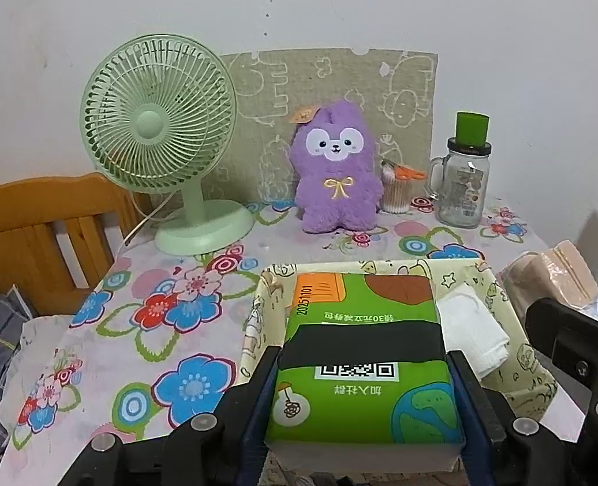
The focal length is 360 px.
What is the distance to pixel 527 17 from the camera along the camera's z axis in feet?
1.536

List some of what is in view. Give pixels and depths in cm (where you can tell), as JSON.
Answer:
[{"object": "wooden headboard", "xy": [23, 230]}, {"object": "green desk fan", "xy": [162, 137], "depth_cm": 40.1}, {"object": "green cap", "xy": [473, 129], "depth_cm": 46.7}, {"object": "purple plush toy", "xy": [338, 172], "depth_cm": 52.6}, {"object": "green tissue pack", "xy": [367, 356], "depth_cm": 9.8}, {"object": "folded white cloth", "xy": [474, 328], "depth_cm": 23.3}]

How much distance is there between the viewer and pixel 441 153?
24.41 inches

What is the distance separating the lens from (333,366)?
0.095 meters

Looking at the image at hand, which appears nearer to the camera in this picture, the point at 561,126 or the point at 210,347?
the point at 210,347

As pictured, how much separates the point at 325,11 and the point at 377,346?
589 mm

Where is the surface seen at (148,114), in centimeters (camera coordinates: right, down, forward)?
(-18.5, -15.3, 38.1)

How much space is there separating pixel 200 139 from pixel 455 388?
0.409 metres

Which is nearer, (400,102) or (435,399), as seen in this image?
(435,399)

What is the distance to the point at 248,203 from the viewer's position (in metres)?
0.685

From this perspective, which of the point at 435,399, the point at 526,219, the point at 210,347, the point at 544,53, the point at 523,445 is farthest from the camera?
the point at 526,219

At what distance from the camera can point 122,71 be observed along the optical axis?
36.1 cm

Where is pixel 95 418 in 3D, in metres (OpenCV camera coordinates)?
(-0.207, 0.162, 0.274)

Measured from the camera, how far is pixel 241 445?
0.071 meters

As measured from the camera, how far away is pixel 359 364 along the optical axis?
0.095 m

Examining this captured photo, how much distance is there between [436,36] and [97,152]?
568 millimetres

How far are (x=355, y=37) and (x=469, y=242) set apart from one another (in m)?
0.393

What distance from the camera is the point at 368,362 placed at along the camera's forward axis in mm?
96
